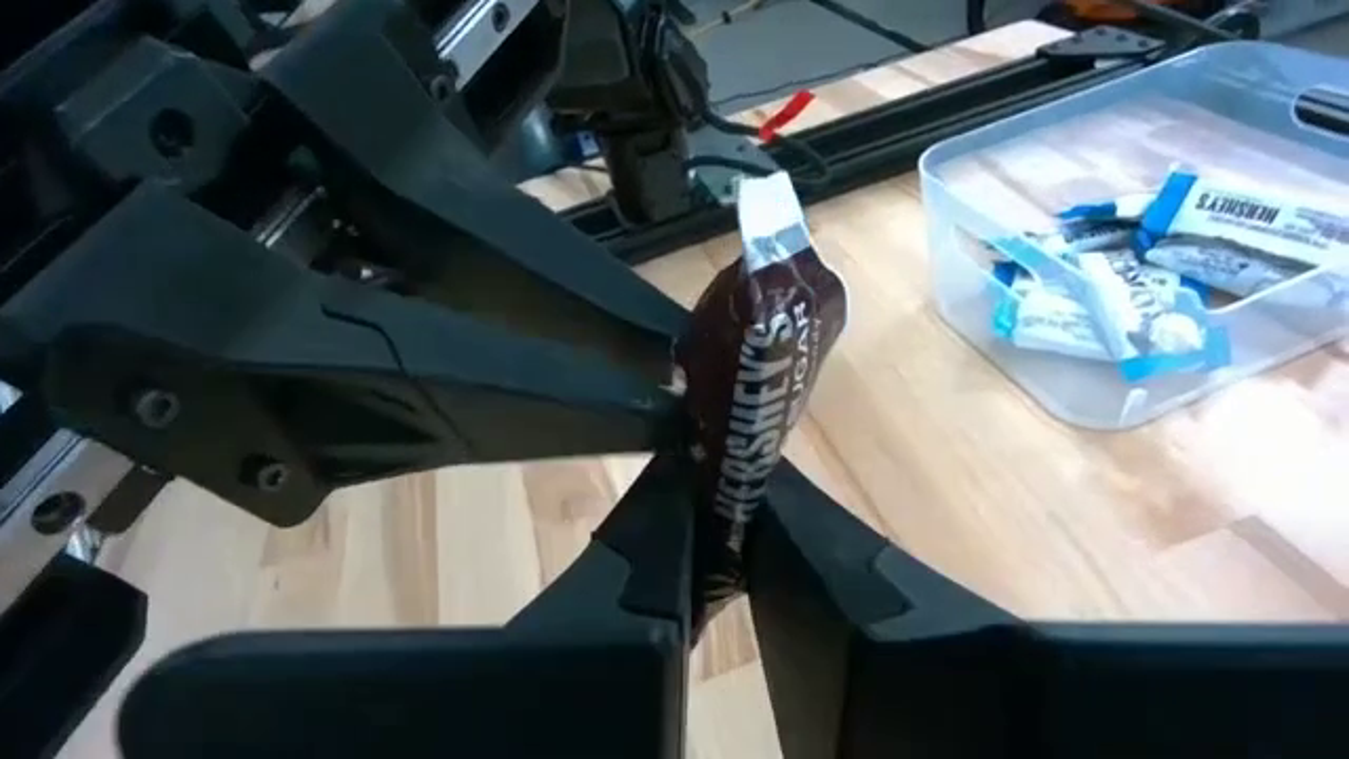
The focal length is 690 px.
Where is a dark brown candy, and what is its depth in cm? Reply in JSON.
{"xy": [770, 313], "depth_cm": 7.7}
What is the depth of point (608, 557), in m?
0.071
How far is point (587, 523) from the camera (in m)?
0.307
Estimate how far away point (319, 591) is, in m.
0.310
